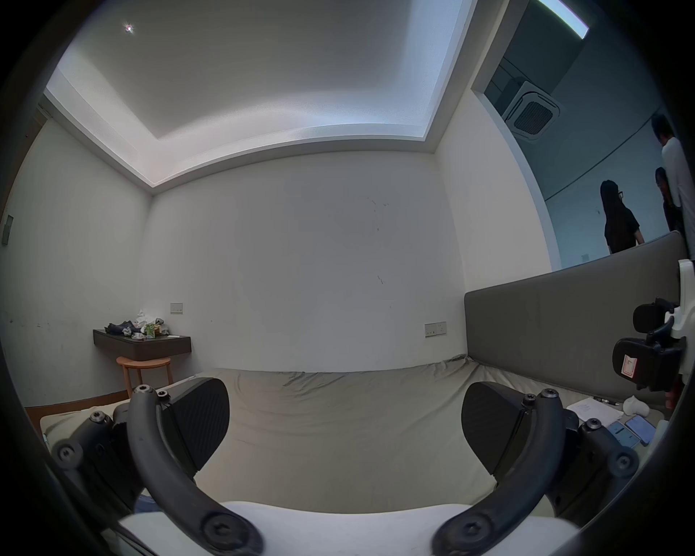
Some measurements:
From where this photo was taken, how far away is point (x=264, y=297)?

roughly 147.1 centimetres

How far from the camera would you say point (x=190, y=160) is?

roughly 162.7 centimetres

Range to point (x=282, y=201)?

roughly 160.5 centimetres

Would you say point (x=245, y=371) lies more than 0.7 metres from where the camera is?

yes

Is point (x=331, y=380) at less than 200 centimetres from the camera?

yes

